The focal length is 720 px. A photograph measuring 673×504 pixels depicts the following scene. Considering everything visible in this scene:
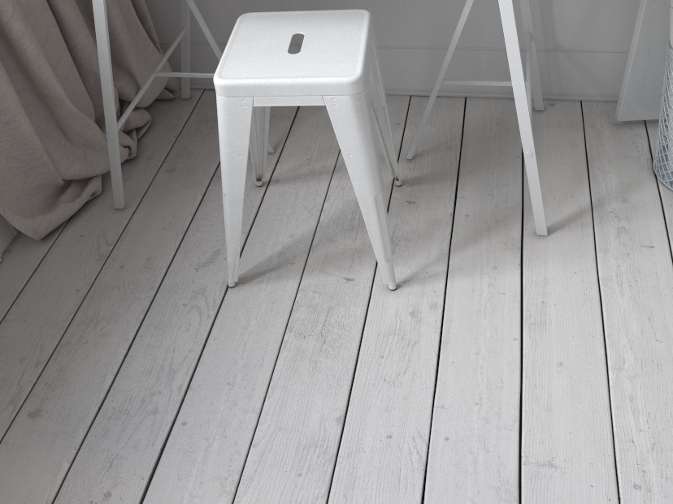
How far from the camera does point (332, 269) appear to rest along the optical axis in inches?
69.5

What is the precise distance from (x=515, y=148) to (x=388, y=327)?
76 centimetres

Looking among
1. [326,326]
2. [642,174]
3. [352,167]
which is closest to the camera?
[352,167]

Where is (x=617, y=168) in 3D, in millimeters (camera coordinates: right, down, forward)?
(764, -227, 1959)

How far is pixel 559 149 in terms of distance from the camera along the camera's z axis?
2.04 meters

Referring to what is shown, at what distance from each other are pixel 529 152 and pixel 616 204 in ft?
1.24

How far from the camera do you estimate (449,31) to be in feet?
7.04

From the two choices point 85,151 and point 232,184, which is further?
point 85,151

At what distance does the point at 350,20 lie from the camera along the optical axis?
1.56m

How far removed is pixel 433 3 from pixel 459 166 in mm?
482

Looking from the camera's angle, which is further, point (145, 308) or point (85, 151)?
point (85, 151)

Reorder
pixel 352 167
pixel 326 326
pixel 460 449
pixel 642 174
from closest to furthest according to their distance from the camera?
pixel 460 449 < pixel 352 167 < pixel 326 326 < pixel 642 174

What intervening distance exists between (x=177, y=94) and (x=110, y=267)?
0.82 meters

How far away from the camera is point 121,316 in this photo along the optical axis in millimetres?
1706

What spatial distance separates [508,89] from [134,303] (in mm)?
1301

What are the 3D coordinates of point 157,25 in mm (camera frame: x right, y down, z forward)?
(-571, -722, 2314)

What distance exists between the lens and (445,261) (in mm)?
1752

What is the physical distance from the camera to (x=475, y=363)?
152cm

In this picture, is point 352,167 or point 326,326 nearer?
point 352,167

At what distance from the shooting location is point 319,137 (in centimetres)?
218

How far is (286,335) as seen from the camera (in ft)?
5.32

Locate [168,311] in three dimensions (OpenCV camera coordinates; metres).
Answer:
(-0.40, 0.14, 1.71)

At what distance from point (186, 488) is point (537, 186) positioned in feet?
3.35
